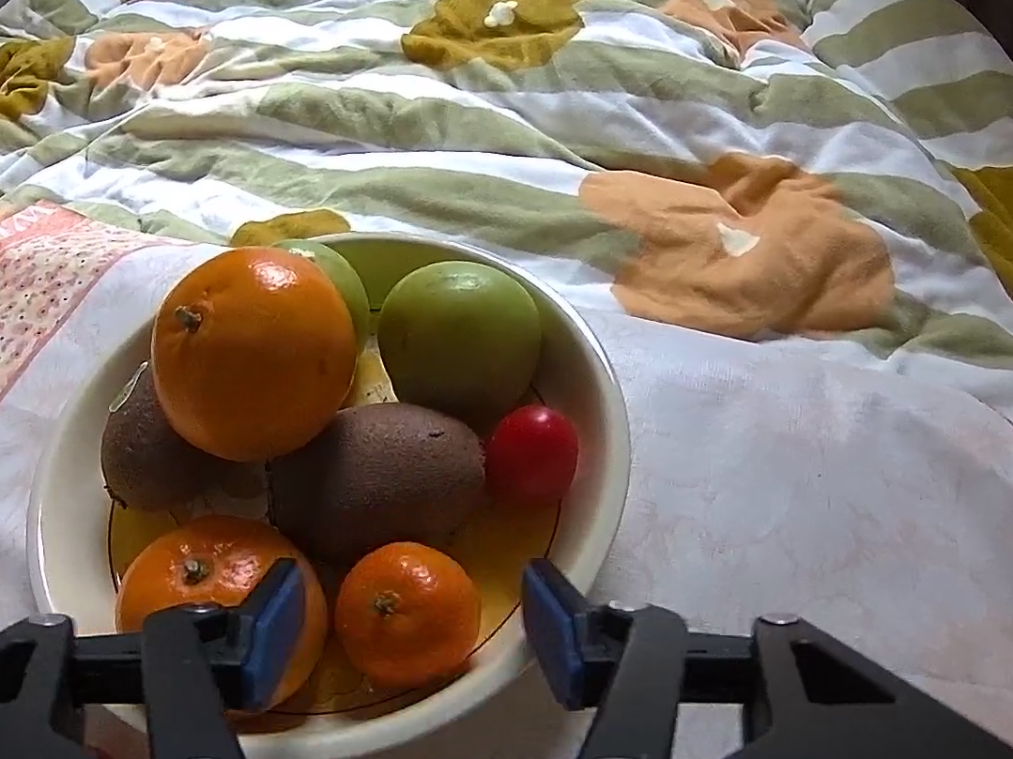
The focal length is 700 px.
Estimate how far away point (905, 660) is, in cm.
16.5
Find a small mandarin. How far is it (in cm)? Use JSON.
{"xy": [407, 616], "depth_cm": 17.2}
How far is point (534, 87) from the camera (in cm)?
69.9
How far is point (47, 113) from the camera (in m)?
0.949
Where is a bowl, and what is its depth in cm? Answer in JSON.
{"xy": [605, 433], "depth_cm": 19.9}
